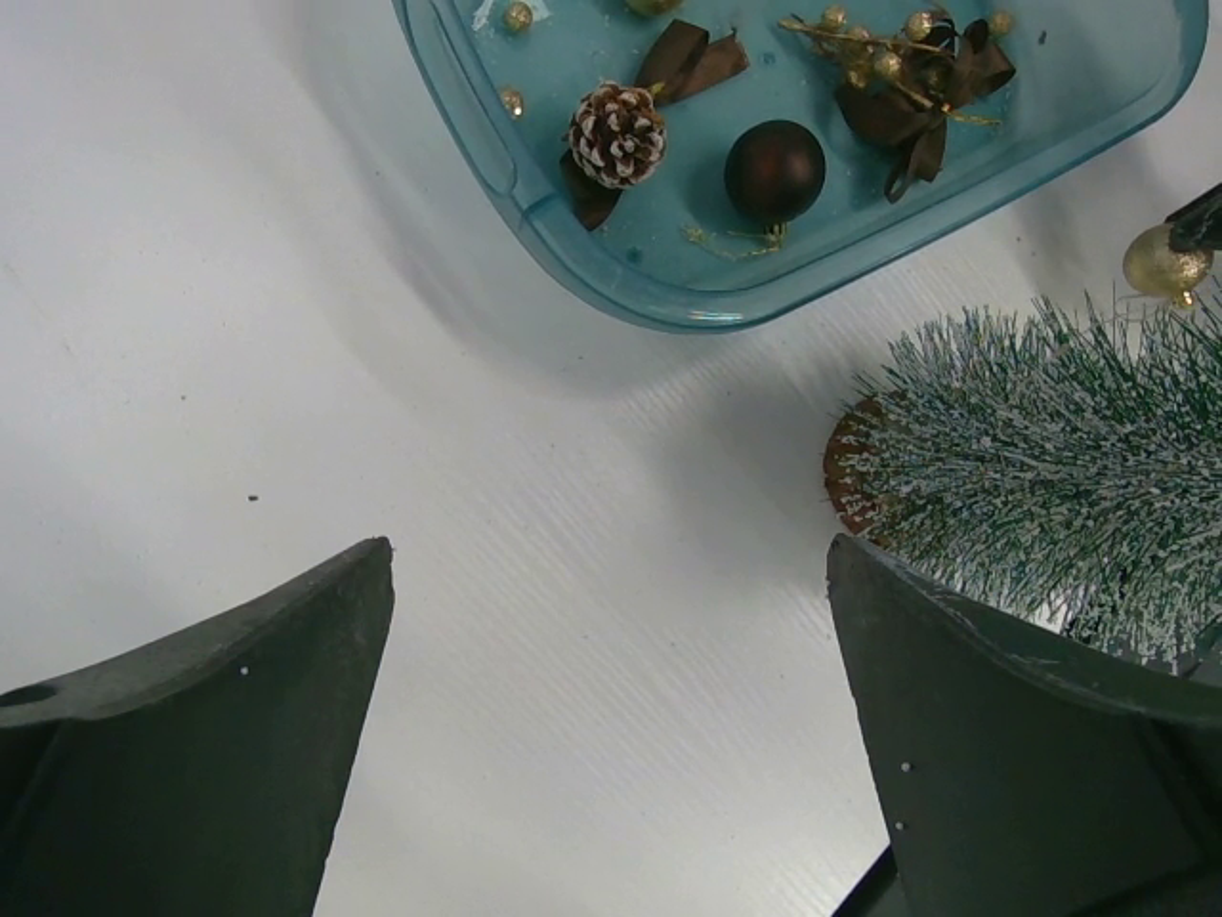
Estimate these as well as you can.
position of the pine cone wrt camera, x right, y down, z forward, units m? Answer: 0.000, -0.149, 0.330
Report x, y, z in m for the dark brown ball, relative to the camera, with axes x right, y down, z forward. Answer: 0.072, -0.138, 0.341
